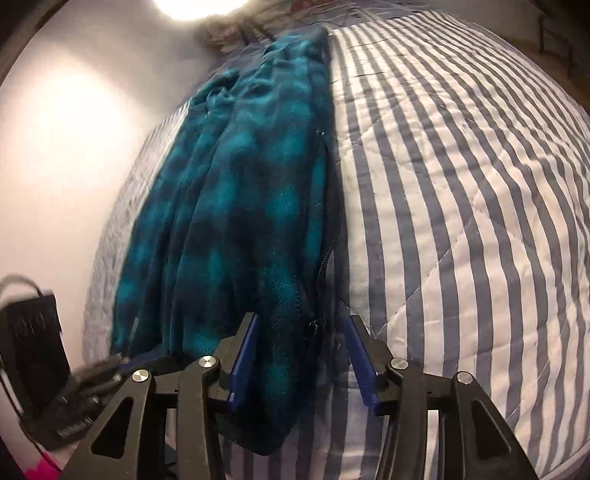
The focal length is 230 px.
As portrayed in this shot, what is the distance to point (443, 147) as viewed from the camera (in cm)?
14.5

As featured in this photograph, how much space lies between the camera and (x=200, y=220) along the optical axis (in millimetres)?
171

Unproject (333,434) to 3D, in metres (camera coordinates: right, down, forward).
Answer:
(0.023, 0.115, 0.103)

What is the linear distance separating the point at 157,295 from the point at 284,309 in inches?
5.24

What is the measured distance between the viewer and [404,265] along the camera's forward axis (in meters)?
0.129

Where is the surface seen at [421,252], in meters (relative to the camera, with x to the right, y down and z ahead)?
(0.076, 0.006, 0.126)

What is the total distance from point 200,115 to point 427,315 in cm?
37.4

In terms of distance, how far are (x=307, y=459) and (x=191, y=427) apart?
0.109 metres

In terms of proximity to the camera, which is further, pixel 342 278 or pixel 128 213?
pixel 128 213

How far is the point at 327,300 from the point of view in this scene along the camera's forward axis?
142 millimetres

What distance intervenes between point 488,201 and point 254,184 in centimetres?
16.4

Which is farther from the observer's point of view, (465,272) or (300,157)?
(300,157)

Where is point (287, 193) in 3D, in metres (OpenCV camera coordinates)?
(-0.005, -0.031, 0.155)

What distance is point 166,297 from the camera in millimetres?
172

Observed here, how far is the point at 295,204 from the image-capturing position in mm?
151

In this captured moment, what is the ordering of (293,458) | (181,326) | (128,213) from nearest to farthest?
1. (293,458)
2. (181,326)
3. (128,213)

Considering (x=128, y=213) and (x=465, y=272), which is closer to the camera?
(x=465, y=272)

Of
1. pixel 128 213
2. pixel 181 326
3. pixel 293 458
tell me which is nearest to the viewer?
pixel 293 458

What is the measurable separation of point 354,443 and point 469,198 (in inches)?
6.61

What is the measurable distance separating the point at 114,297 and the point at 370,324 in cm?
37.7

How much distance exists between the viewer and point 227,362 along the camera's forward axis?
7.7cm

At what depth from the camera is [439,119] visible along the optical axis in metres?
0.156

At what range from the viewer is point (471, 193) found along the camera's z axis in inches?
4.70
